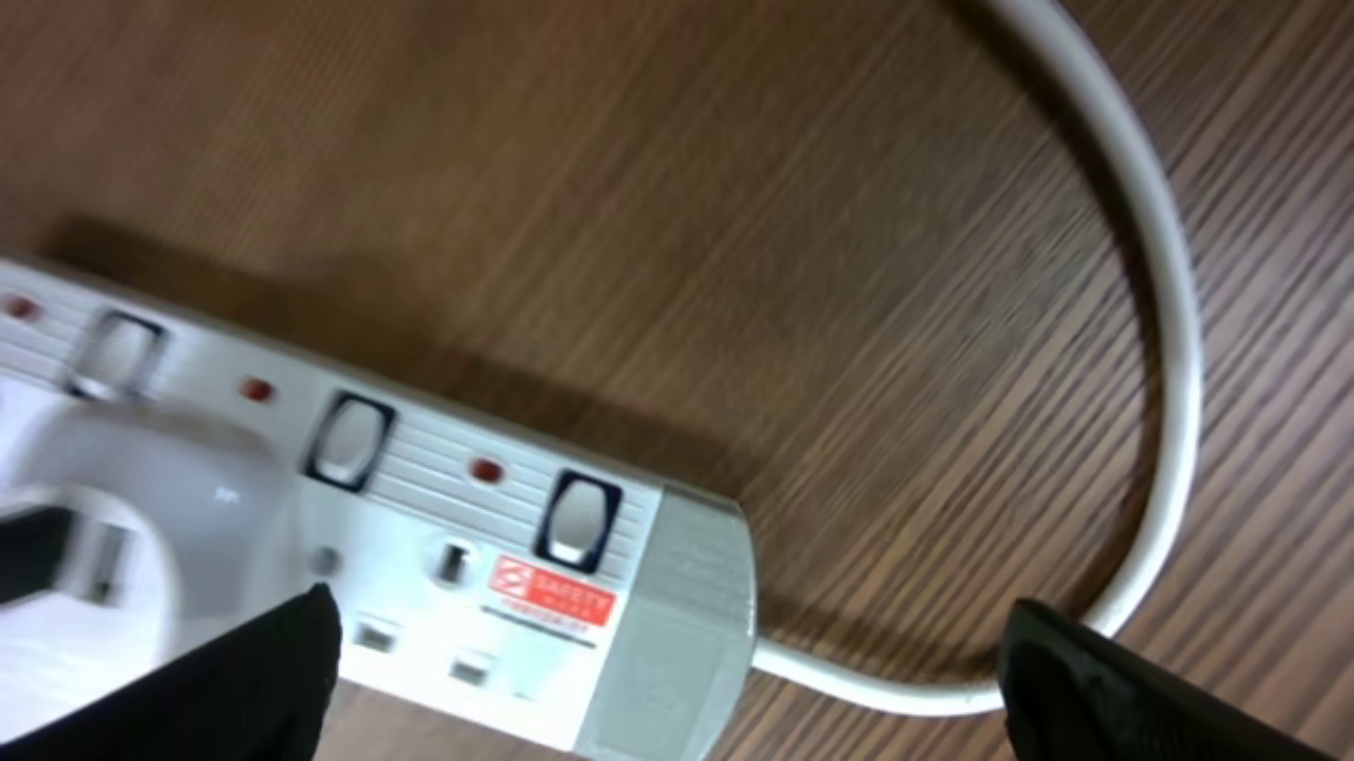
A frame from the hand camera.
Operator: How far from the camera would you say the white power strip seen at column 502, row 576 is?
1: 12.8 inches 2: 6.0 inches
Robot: 2: 6.0 inches
